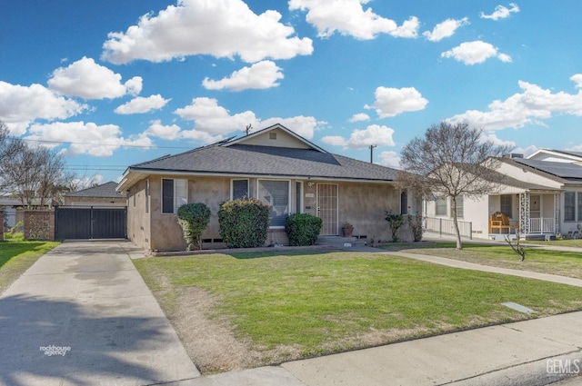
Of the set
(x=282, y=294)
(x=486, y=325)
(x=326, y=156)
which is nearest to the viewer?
(x=486, y=325)

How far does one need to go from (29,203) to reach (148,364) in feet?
112

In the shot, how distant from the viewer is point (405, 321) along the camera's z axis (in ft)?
19.7

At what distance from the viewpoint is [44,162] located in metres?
35.4

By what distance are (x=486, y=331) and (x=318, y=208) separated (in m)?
11.9

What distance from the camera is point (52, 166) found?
37281mm

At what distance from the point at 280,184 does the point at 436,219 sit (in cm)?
1418

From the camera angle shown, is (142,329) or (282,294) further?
(282,294)

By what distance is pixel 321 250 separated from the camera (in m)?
15.2

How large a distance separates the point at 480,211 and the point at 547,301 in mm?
18127

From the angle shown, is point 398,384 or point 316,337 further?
point 316,337

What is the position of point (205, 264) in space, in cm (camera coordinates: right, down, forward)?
(-229, 192, 1141)

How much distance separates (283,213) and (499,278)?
8823 mm

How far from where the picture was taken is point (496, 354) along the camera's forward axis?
4969 millimetres

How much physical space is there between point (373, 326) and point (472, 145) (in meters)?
11.6

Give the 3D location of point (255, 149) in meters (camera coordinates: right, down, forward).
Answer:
(-1.59, -1.98, 19.44)

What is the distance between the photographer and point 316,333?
17.7 feet

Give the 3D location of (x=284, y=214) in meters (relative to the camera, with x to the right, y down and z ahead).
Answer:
(-0.27, 0.85, 16.66)

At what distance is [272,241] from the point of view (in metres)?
16.2

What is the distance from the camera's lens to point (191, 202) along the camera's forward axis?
15.2 m

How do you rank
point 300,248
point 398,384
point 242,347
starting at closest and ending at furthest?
1. point 398,384
2. point 242,347
3. point 300,248

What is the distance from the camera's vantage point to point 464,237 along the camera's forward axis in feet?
81.2

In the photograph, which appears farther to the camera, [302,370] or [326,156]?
[326,156]
